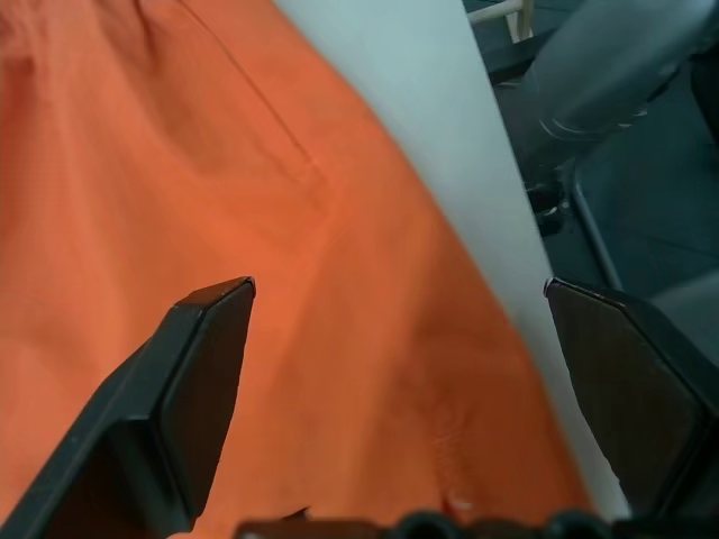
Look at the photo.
<question>Judging from the image, how far is the spot at pixel [196, 440] from the spot at pixel [243, 213]?
A: 39.0cm
B: 11.0cm
C: 16.7cm
D: 25.6cm</question>
<answer>B</answer>
<question>I need to know which of the spot at pixel [196, 440] and the spot at pixel [421, 327] is farther from the camera.
A: the spot at pixel [196, 440]
B: the spot at pixel [421, 327]</question>
<answer>B</answer>
<question>So is the spot at pixel [504, 202] further from the camera than 38cm, would you say?
A: No
B: Yes</question>
<answer>A</answer>
<question>Give me the direct distance from the spot at pixel [369, 92] to the spot at pixel [305, 156].
A: 4.1cm
B: 11.3cm
C: 6.8cm</question>
<answer>A</answer>
